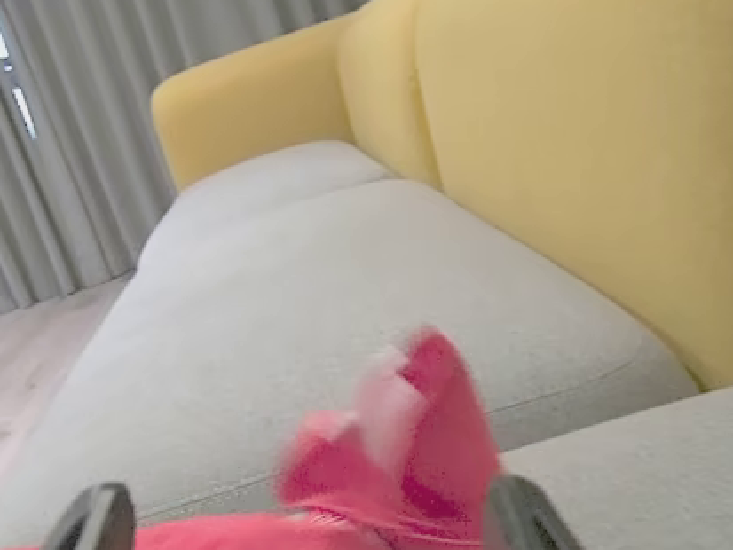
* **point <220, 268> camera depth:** 45.5 in
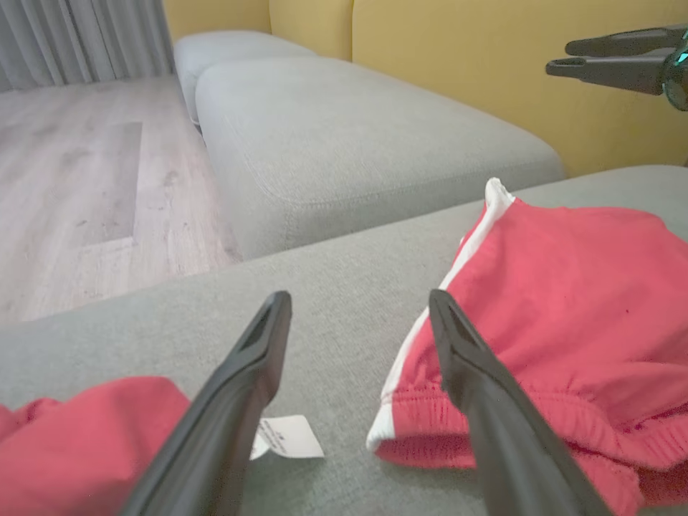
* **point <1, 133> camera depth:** 69.0 in
